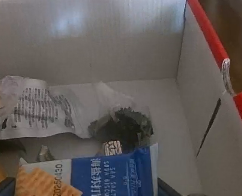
the depth at the blue biscuit packet at <91, 191>? [centimeters]

12.2

Depth estimate for the dark seaweed bag at <124, 123>, please. [centimeters]

23.2

distance camera the red-edged cardboard box at <91, 30>
[centimeters]

25.5

the depth at the point at <142, 95>? [centimeters]

29.2

Work out how far the point at <93, 195> is from the camera's viewpoint. [centimeters]

12.1

